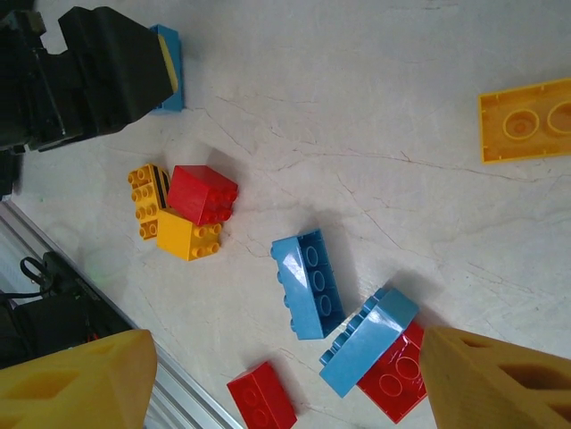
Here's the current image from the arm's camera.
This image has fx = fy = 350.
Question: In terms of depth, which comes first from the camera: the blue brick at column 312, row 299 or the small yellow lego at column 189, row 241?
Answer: That's the blue brick.

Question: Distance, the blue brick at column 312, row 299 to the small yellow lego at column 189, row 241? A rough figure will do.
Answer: I'd say 11 cm.

